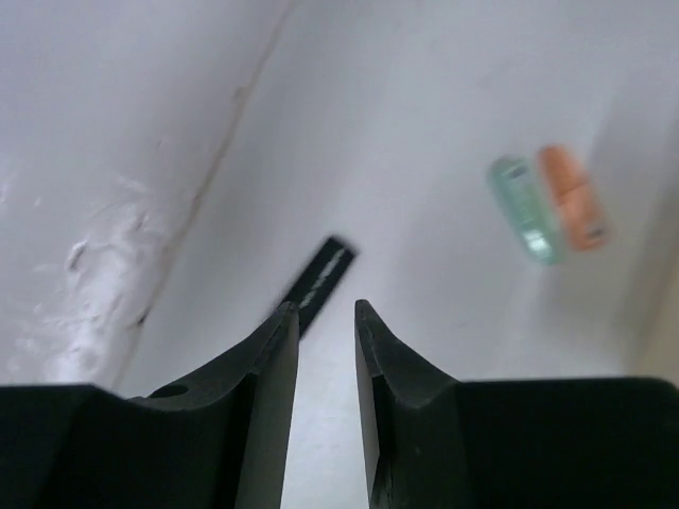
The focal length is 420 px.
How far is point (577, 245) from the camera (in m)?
0.324
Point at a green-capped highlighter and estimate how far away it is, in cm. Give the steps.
Location: (515, 182)
Edges: (503, 157), (552, 263)
Span in pixels = sqrt((552 - 503)**2 + (263 - 157)**2) = 117 px
Real span ~ 8.9 cm
Depth = focal length * real span / span in pixels = 420 * 8.9 / 117 = 31.9 cm
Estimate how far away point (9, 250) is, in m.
0.271
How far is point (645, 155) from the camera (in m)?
0.340
